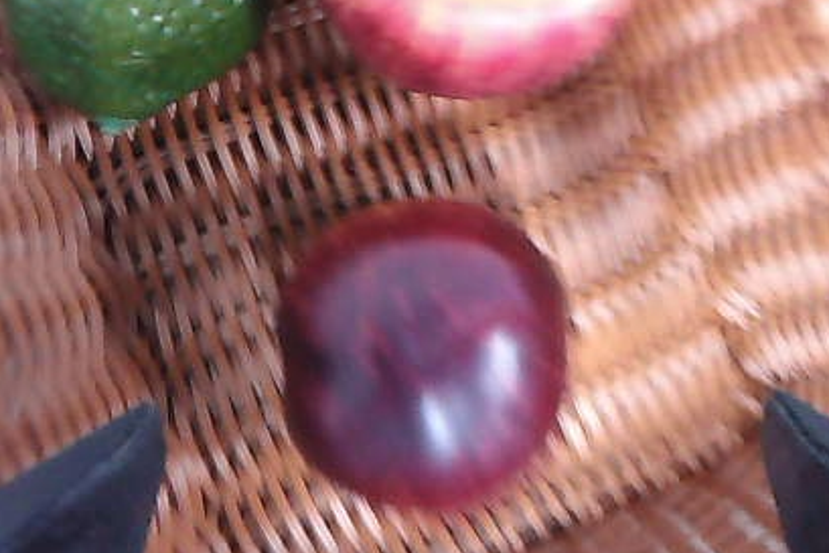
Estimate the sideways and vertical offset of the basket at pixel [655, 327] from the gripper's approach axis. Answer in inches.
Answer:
It's 1.8 inches to the right and 1.5 inches down.
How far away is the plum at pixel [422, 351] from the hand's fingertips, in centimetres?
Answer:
It's 3.6 centimetres.
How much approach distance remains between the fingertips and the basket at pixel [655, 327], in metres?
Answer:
Around 0.097 metres to go.
